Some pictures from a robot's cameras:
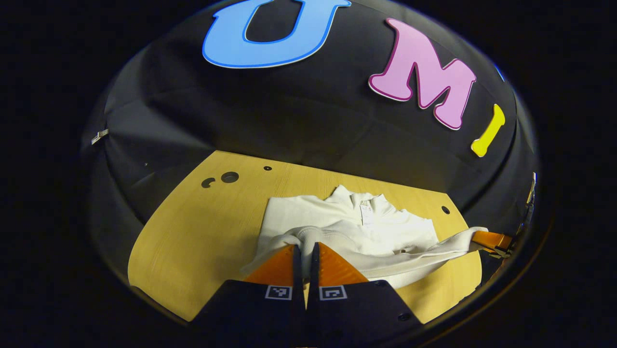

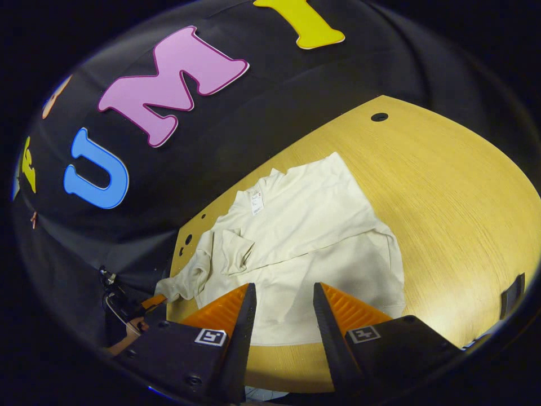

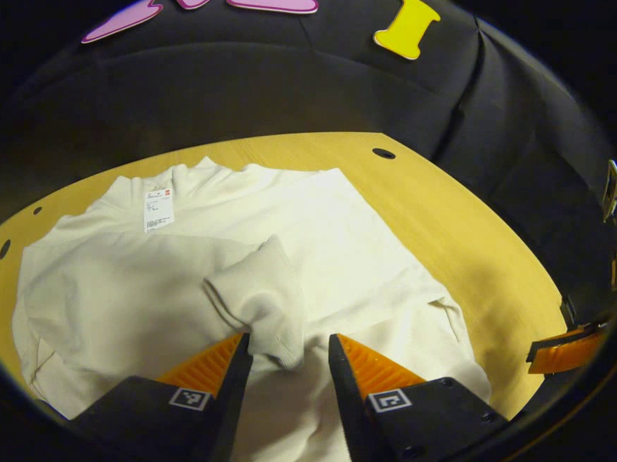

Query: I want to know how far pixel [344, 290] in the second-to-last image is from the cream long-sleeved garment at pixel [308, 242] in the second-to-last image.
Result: 0.119 meters.
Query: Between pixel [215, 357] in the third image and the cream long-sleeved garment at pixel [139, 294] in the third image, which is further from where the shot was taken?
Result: The cream long-sleeved garment at pixel [139, 294] in the third image.
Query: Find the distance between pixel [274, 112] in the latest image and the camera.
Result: 0.371 meters.
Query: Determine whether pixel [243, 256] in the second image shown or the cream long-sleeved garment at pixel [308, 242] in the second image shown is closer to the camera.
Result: The cream long-sleeved garment at pixel [308, 242] in the second image shown.
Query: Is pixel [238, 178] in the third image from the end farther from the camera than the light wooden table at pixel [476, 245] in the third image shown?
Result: Yes.
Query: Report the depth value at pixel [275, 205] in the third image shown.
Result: 0.257 meters.
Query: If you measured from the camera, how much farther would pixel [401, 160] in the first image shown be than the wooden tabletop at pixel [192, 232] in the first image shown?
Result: 0.182 meters.
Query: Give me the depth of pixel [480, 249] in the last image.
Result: 0.265 meters.
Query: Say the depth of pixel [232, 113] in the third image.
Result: 0.334 meters.
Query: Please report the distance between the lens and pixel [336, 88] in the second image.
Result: 0.436 meters.
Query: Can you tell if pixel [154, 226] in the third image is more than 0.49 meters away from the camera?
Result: No.
